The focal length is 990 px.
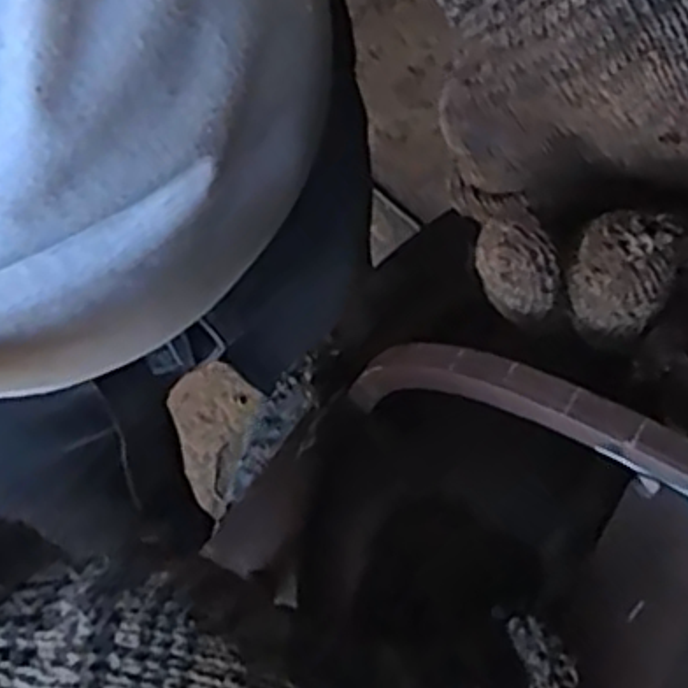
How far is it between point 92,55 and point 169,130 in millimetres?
31

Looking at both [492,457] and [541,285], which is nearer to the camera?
[541,285]

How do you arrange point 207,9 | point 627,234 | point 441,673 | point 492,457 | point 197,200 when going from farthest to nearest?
point 492,457 → point 197,200 → point 207,9 → point 627,234 → point 441,673

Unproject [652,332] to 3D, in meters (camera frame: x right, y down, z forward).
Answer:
(0.080, -0.003, 0.254)

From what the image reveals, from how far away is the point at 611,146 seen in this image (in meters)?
0.26

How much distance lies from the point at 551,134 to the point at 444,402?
10.3 cm

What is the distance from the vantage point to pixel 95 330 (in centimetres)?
30.4

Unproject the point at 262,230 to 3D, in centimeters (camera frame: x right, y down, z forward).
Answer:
(-2.8, -3.9, 34.1)

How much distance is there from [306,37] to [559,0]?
0.08 metres

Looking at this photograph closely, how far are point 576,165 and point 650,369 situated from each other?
0.06m

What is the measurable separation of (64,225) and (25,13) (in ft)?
0.18

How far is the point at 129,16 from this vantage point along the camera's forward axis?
0.23 metres

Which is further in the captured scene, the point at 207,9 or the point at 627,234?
the point at 207,9

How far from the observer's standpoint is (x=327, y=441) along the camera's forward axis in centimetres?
33.9

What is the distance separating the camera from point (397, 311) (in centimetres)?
37.0

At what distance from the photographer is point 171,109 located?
0.25 metres

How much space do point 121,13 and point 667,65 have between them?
0.13m

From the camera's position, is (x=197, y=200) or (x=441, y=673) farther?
(x=197, y=200)

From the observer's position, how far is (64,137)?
0.23 m

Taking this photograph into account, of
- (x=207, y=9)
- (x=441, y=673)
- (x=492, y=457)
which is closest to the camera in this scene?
(x=441, y=673)

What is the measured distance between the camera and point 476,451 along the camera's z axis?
321 millimetres

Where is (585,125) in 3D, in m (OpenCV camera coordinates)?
(0.064, -0.058, 0.256)

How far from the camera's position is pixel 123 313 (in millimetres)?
304
